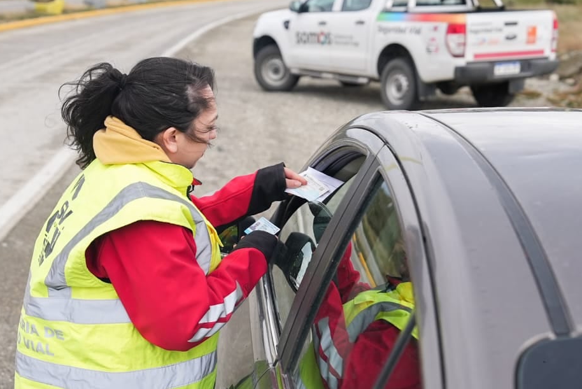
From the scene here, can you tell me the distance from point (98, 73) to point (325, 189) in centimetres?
71

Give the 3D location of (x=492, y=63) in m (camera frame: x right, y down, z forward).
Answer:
(2.49, -1.62, 10.92)

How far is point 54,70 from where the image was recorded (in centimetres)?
1584

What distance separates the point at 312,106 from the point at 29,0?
3223cm

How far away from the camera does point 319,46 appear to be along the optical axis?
12886 mm

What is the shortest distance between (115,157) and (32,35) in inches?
900

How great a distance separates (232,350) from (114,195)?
2.46 feet

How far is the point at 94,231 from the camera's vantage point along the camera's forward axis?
1.92 metres

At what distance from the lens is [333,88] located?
14.4m

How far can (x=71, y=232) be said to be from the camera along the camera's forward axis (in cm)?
201

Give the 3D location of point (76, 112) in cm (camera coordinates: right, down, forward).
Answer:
(-59, -23, 240)

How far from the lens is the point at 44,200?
7180 millimetres

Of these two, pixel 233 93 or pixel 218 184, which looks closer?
pixel 218 184

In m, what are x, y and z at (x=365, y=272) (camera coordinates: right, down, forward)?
(0.17, 0.18, 2.05)

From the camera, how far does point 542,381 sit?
1.17 m

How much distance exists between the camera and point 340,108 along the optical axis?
39.8ft

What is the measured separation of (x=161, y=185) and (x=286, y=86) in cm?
1187

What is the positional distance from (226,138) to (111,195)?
7853 mm

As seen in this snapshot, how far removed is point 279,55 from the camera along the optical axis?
45.4 feet

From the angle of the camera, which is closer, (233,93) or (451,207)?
(451,207)

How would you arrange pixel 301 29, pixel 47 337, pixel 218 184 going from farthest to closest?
pixel 301 29, pixel 218 184, pixel 47 337

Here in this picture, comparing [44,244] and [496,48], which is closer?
[44,244]

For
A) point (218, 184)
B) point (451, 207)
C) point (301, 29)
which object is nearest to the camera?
point (451, 207)
